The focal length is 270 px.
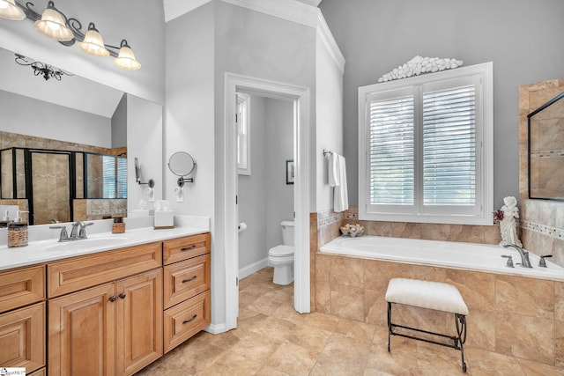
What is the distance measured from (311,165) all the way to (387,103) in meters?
1.38

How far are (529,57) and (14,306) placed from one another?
4225 mm

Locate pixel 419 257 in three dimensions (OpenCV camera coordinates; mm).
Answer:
(1246, 629, 2424)

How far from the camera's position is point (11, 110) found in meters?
1.57

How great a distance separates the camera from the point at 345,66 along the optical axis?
11.1 feet

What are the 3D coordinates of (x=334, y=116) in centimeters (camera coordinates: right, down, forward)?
(60, -81, 305)

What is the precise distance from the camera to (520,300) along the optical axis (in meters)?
1.86

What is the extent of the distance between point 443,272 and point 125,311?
2.24m

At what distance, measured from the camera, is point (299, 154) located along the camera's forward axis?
2.52m

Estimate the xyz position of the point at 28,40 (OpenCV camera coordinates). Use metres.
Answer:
(-1.54, -0.90, 1.63)

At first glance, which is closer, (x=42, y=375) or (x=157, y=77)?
(x=42, y=375)

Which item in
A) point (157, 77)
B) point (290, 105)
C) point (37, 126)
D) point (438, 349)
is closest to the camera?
point (37, 126)

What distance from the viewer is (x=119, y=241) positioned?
179 centimetres

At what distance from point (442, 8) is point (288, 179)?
265 cm

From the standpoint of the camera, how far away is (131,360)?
1.59 meters

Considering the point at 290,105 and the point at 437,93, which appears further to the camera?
the point at 290,105

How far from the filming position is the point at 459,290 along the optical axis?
204cm

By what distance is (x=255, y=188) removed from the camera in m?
3.75

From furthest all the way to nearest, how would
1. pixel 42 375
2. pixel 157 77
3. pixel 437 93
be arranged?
pixel 437 93, pixel 157 77, pixel 42 375

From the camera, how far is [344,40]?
3428 millimetres

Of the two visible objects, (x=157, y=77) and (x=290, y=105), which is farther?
(x=290, y=105)

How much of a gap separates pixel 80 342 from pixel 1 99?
1.42 m

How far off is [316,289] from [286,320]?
390mm
